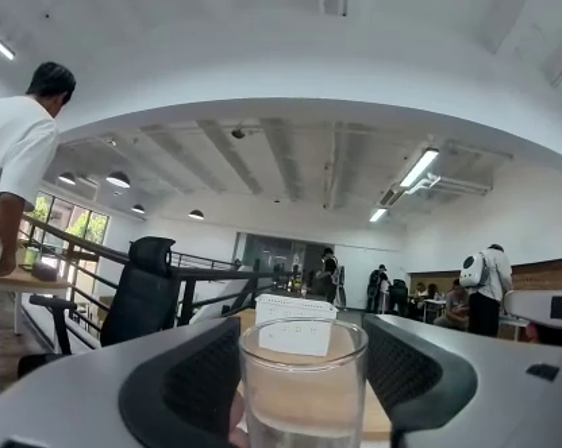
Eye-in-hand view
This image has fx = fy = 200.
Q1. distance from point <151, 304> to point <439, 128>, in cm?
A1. Roughly 196.2 cm.

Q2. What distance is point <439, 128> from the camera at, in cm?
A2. Maybe 109.7 cm.

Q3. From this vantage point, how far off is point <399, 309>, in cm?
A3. The depth is 362.1 cm.

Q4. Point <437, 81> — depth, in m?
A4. 1.044 m.

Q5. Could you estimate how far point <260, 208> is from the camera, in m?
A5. It's 7.244 m away.

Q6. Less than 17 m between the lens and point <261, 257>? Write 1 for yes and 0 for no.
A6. 1

